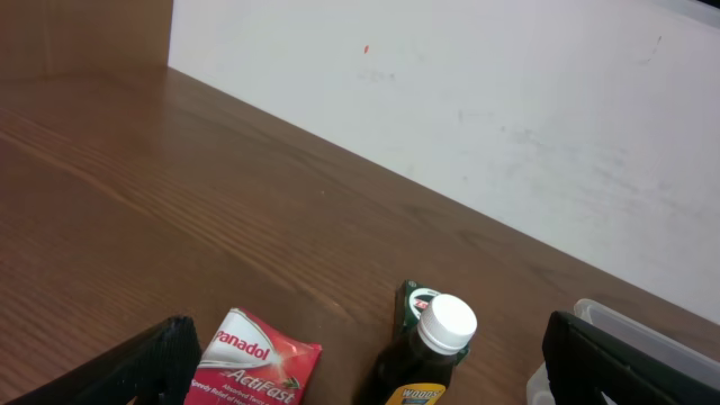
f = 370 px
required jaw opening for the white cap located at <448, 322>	2.8 cm.
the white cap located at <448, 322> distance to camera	20.4 cm.
